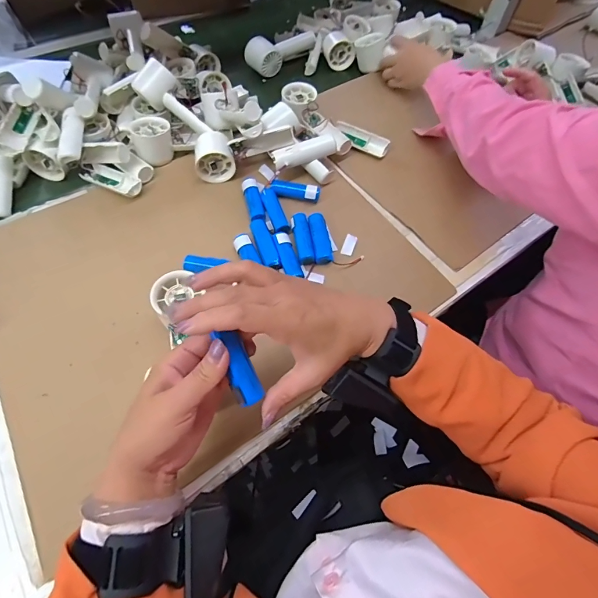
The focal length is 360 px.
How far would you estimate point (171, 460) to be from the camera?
283 mm

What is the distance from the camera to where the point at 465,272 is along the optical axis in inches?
19.02

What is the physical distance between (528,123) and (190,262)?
415 mm

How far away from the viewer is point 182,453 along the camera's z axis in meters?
0.290

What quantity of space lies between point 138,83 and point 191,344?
0.448 metres

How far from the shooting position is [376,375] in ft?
1.097

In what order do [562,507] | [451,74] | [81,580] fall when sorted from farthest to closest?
[451,74]
[562,507]
[81,580]

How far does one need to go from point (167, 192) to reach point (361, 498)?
46.9cm

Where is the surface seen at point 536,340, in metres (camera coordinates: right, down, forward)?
(0.308, 0.050, 0.485)

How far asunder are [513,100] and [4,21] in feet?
2.876

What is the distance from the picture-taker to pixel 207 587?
28.3 cm

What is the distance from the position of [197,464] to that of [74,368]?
6.84 inches

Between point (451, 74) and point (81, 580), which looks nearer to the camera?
point (81, 580)

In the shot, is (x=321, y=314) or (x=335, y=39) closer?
(x=321, y=314)

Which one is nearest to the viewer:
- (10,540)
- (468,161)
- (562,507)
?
(562,507)

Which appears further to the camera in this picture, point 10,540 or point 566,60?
point 566,60

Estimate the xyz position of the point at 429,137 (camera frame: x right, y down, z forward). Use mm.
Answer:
(217, -272, 588)

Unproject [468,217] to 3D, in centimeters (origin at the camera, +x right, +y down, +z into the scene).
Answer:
(25.0, -12.3, 53.1)

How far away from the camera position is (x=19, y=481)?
0.358 meters

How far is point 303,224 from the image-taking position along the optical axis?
0.489 m

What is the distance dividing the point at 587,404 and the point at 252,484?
831 millimetres

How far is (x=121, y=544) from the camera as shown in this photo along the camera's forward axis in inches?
10.17

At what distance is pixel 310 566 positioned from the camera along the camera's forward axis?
0.344m
